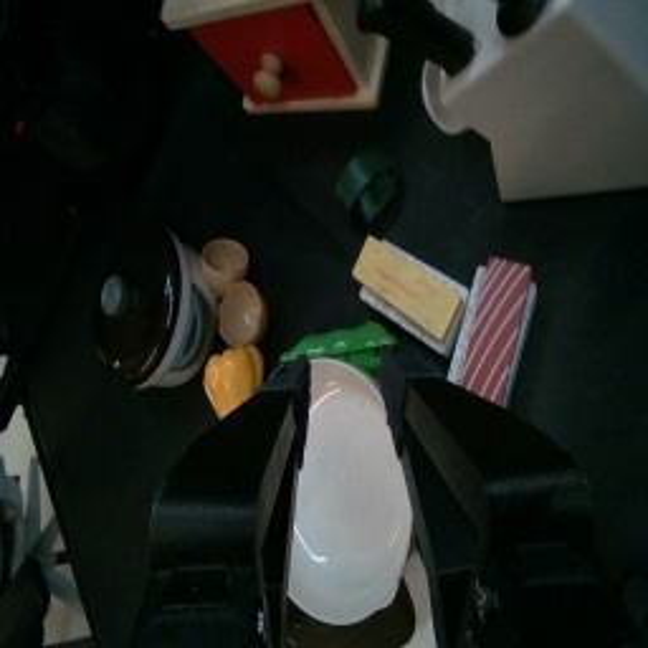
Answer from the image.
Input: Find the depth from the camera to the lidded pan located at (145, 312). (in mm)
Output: Approx. 361 millimeters.
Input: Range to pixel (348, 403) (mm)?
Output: Approx. 271 millimeters.
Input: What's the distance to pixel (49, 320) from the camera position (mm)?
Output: Approx. 583 millimeters.
